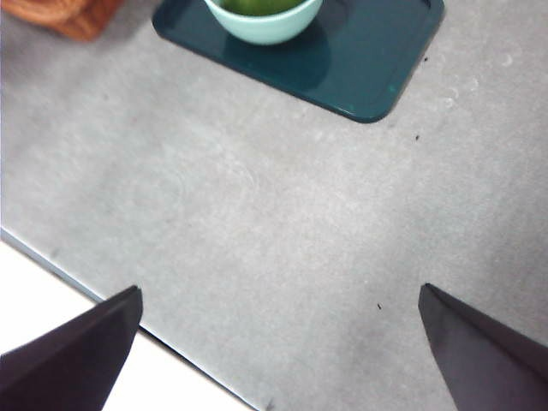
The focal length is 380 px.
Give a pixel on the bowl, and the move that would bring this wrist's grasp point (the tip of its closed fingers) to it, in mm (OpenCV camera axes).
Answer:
(264, 24), offset (-15, -182, 205)

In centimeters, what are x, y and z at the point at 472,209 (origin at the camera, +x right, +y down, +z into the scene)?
(15.5, 0.4, 31.4)

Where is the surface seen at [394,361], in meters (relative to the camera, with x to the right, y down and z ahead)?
(0.081, 0.113, 0.278)

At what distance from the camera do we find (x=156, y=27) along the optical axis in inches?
15.85

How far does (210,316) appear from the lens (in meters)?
0.301

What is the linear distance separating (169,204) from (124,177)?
0.052 meters

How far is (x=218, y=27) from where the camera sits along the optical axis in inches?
15.79

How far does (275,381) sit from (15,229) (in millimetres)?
260

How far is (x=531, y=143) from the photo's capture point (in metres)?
0.330

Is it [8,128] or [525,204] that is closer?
[525,204]

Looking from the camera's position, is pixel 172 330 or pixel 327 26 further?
pixel 327 26

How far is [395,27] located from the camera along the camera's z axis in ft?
1.245

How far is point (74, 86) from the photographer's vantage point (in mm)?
392

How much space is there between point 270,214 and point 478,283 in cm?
16.9

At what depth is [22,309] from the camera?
1.036 feet

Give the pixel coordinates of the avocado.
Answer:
(259,6)

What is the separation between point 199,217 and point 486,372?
0.270 m

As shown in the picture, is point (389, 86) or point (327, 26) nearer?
point (389, 86)

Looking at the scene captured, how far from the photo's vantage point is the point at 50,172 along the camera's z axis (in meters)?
0.359
